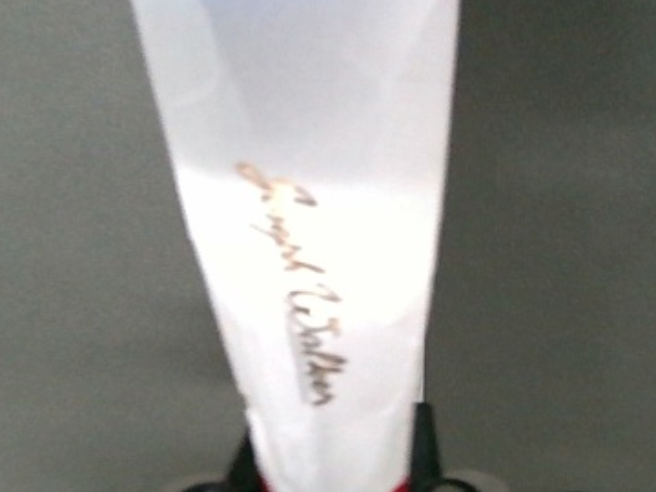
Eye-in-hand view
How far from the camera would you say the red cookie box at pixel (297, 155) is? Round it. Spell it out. Nine centimetres.
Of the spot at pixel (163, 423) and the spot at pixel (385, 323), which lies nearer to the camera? The spot at pixel (385, 323).
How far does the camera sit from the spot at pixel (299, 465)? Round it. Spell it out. Eleven centimetres.
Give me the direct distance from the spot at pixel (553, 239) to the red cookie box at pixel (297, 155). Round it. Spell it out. Twelve centimetres.
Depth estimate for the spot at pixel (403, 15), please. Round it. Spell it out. Eight centimetres.
